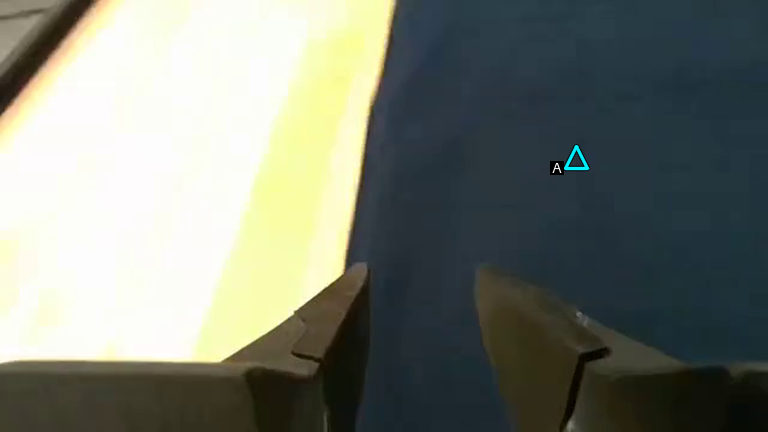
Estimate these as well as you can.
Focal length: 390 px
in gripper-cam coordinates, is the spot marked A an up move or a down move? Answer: up
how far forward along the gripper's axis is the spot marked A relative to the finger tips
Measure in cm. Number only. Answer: 9.4
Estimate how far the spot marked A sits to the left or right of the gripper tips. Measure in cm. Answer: 8.3 right
